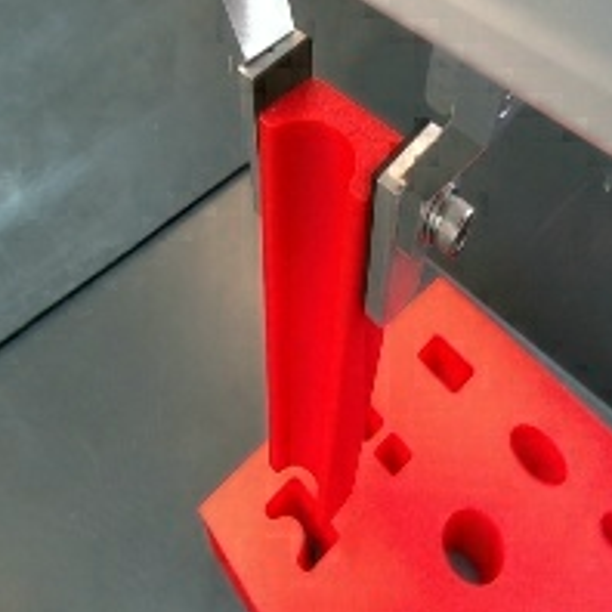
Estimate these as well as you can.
what is distance of pixel [180, 564] to the camera
I need it in mm. 319mm.
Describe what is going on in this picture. A gripper with two metal jaws is holding a long red piece with a rounded groove down its side. The piece is upright near a shaped slot in a red board that also has round and four-sided holes. The surroundings are dull grey surfaces.
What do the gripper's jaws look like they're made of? They seem to be made of metal.
Compare the depth of the bar seen at [316, 316] and pixel [159, 582]. Which is farther? Pixel [159, 582].
how far the bar seen at [316, 316] from pixel [85, 511]
I need it in mm. 269mm.
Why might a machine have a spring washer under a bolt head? It helps keep the bolt from working loose when the machine vibrates.
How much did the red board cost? The photo doesn't show what it cost, so I can't tell.
